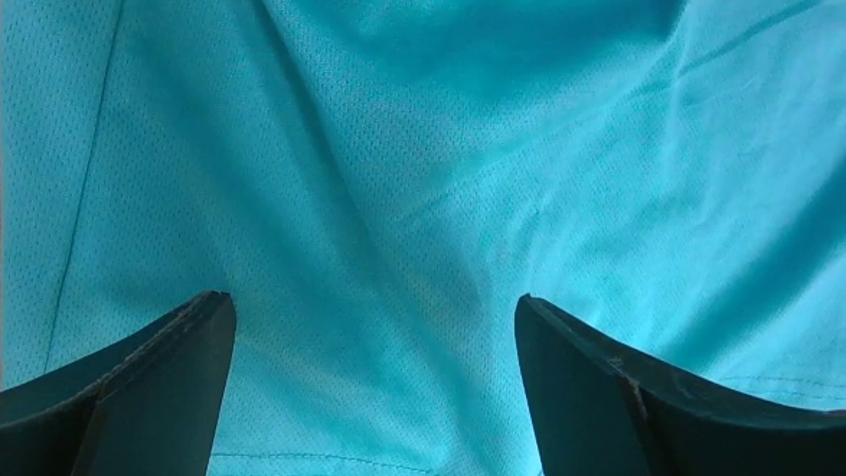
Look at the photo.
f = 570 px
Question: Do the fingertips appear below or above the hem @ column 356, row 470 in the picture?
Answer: above

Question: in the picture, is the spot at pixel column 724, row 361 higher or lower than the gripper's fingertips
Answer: lower

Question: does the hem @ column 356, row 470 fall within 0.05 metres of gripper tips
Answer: no

